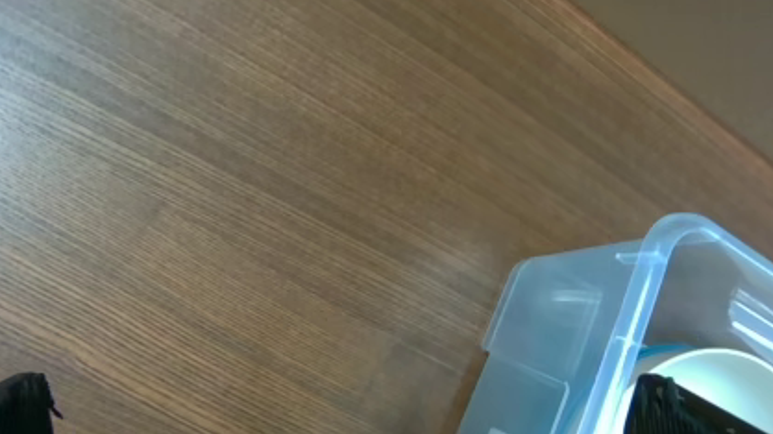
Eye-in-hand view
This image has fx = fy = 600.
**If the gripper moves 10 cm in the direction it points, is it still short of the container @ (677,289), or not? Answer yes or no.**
Yes

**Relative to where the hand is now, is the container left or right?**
Right

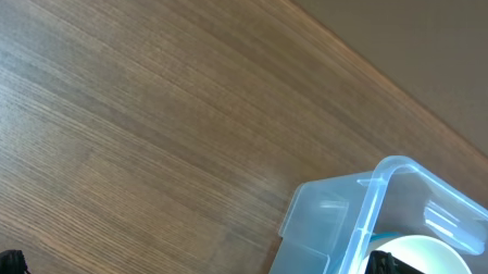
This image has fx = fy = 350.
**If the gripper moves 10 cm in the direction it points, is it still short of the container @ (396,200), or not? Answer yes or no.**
Yes

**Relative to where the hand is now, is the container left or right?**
Right

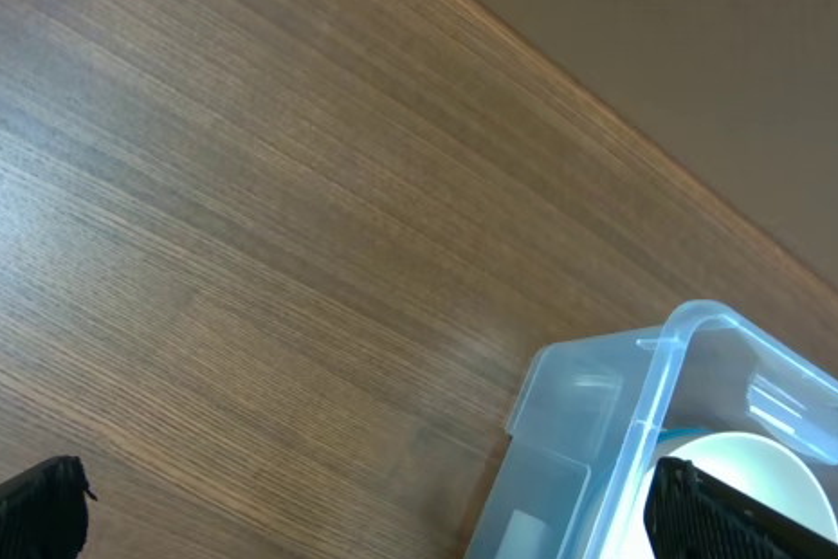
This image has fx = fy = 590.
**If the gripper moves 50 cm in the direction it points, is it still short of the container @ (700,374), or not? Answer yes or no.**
No

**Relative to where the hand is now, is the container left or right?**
Right

